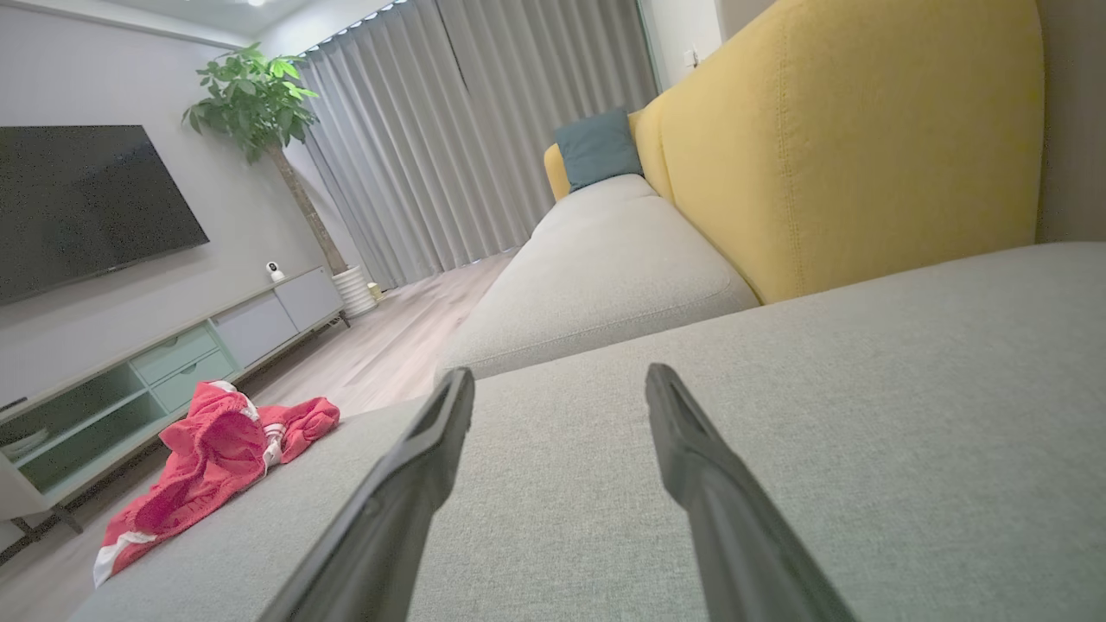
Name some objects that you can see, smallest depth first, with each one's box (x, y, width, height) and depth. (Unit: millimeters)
yellow and gray sofa: [440, 0, 604, 378], 470 mm
red clothing: [93, 381, 247, 205], 502 mm
tv cabinet: [0, 267, 345, 272], 1684 mm
teal pillow: [556, 109, 88, 83], 2599 mm
green potted tree: [182, 42, 193, 275], 2836 mm
white plant pot: [332, 266, 45, 52], 3392 mm
gray curtain: [303, 0, 353, 288], 3535 mm

